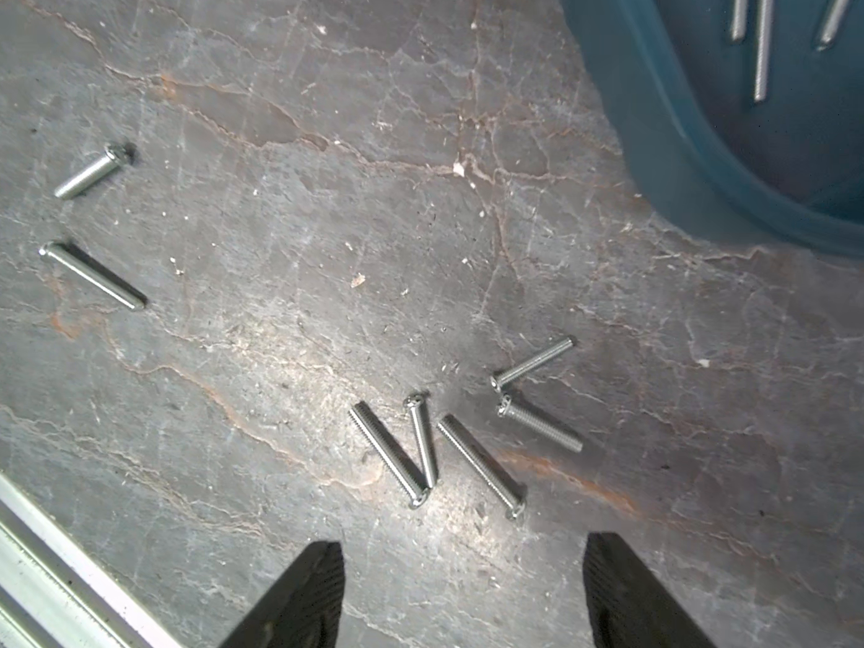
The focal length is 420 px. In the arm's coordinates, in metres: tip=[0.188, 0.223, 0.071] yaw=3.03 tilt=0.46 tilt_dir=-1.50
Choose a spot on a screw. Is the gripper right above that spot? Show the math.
Screw: at (454, 430)
Spot straight below the gripper: (480, 478)
Offset right in the image ≈ -0.010 m
Offset up in the image ≈ 0.016 m
Image right, in the arm's axes = (cos(yaw), sin(yaw)) = (cos(3.03), sin(3.03)) = (-0.994, 0.111)
Image up, in the arm's axes = (-sin(yaw), cos(yaw)) = (-0.111, -0.994)
Move = offset right × image right + offset up × image up = -0.010 × (-0.994, 0.111) + 0.016 × (-0.111, -0.994) = (0.008, -0.017) m
New position = tip + move = (0.188, 0.223) + (0.008, -0.017) = (0.196, 0.206) m
Length of the move = √(0.008² + (-0.017)²) = 0.019 m
Lined up (within 0.02 m)? 0.019 < 0.02, so yes
